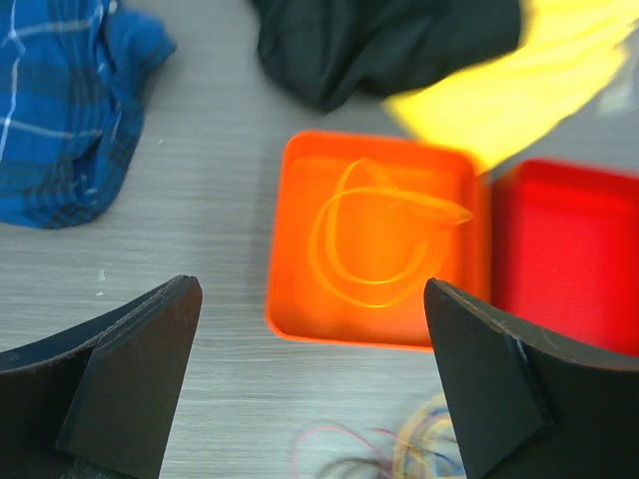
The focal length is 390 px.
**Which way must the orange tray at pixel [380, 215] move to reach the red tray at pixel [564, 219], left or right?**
Right.

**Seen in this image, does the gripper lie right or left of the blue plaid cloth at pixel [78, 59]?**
Right.

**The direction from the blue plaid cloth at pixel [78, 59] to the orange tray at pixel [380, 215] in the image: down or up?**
Down.

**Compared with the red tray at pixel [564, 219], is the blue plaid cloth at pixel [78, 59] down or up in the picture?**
Up.

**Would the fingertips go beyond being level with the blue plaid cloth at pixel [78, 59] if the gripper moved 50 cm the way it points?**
Yep.

